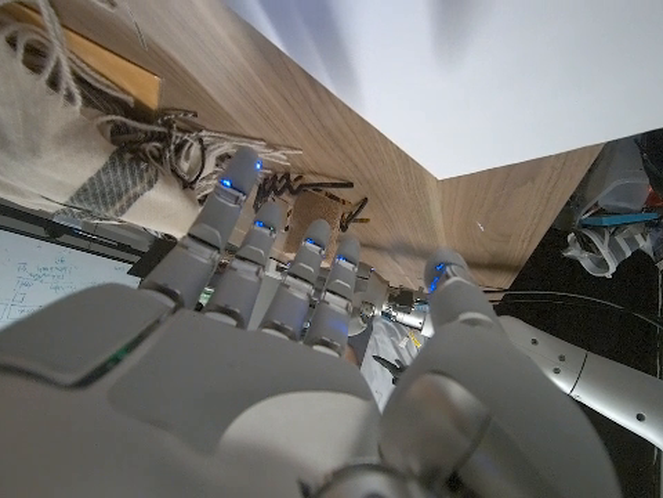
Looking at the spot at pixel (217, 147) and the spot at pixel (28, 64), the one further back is the spot at pixel (217, 147).
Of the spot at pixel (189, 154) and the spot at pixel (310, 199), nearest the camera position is the spot at pixel (189, 154).
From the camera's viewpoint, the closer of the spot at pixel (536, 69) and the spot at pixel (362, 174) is the spot at pixel (536, 69).
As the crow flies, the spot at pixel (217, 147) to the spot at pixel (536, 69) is 26.4 cm.
